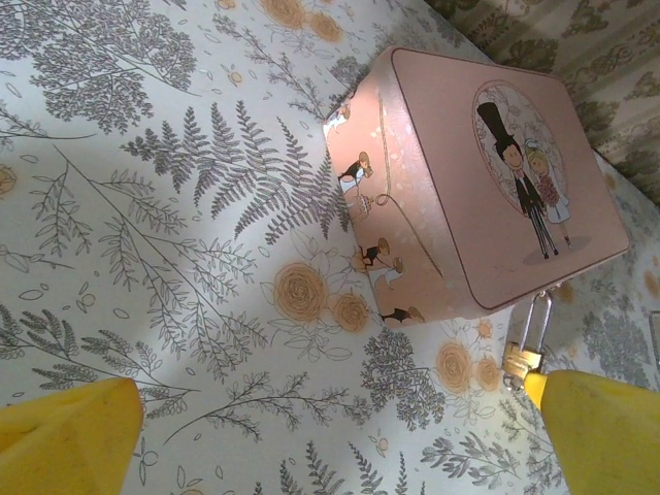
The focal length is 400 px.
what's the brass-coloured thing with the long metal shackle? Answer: a padlock
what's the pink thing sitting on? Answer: a floral-patterned cloth
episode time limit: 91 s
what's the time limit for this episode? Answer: 91 s
Which is the closer of the two, the box at (484, 175) or the padlock at (521, 356)? Answer: the box
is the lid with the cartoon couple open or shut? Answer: shut
